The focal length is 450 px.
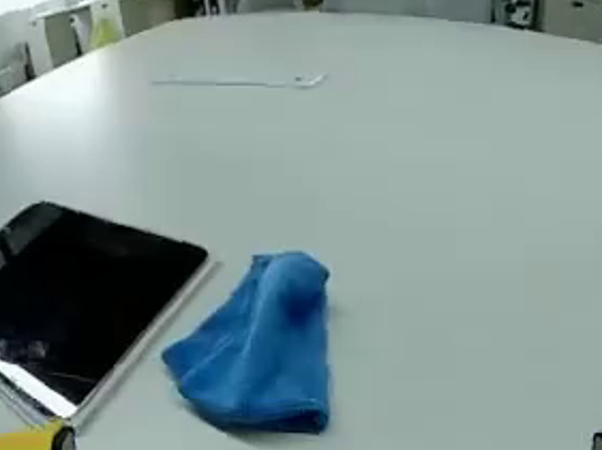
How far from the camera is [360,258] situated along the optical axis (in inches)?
11.49

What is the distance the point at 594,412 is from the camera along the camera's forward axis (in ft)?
0.588

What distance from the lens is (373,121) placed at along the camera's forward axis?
18.68 inches

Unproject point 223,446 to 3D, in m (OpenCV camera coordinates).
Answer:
(-0.036, 0.103, 0.190)

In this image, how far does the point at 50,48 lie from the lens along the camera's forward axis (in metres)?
3.785

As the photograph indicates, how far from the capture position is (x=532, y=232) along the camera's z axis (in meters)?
0.301

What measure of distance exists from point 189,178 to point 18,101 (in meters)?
0.603

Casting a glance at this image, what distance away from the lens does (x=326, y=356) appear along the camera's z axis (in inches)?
8.88

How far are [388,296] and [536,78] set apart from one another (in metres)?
0.532

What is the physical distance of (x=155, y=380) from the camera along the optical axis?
0.222 m

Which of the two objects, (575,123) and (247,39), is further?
(247,39)

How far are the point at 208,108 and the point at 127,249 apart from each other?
0.946 feet

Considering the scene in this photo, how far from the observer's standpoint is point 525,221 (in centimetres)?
31.1

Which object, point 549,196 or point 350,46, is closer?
point 549,196

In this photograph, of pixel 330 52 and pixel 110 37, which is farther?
pixel 110 37

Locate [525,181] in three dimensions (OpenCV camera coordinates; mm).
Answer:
(196, -39, 357)

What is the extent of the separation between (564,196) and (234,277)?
0.906 ft

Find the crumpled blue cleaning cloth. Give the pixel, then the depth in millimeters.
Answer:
[256, 339], 220 millimeters
